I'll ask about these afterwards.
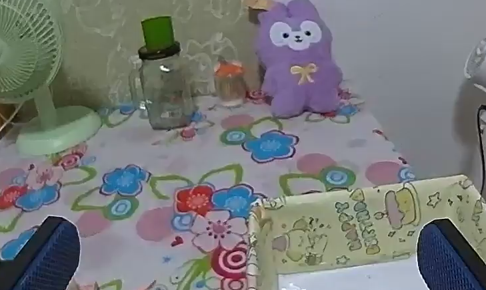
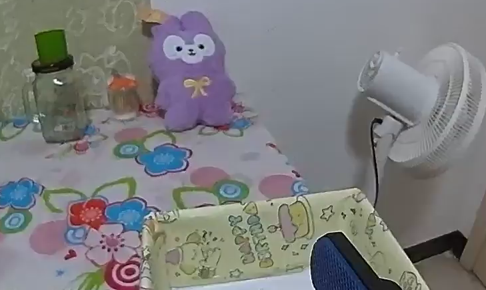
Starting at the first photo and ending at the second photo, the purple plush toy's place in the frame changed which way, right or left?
Left

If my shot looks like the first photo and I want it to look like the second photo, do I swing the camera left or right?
Right

